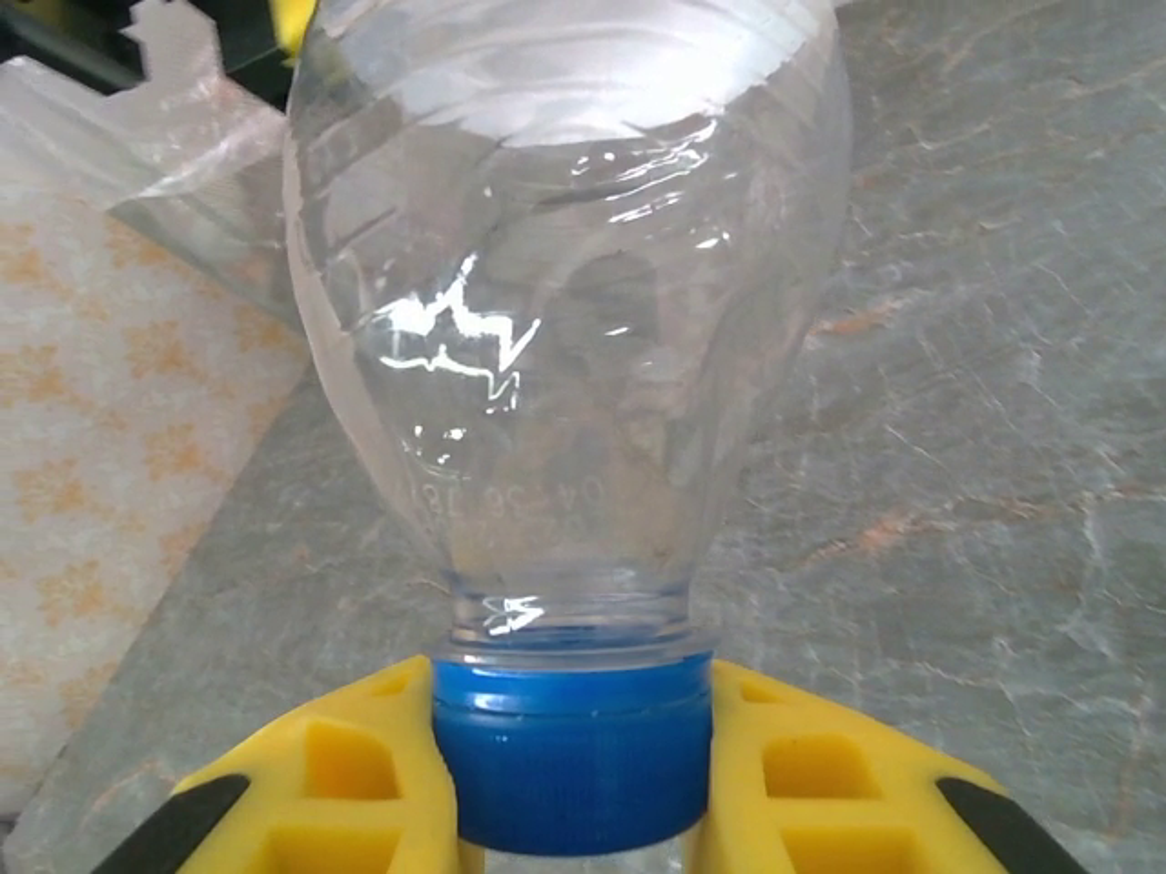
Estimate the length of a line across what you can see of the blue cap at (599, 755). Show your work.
Real span: about 2.6 cm
Endpoints: (446, 760), (710, 753)
Apparent span = sqrt((710 - 446)^2 + (760 - 753)^2) = 264 px
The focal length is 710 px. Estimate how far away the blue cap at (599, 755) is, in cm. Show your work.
Distance = focal length * real span / apparent span = 710 * 2.6 / 264 = 7.0 cm
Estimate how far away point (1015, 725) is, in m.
0.196
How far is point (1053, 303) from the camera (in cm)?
25.4
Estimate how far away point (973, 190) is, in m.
0.303
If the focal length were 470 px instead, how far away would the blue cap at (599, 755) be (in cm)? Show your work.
Distance = focal length * real span / apparent span = 470 * 2.6 / 264 = 4.6 cm
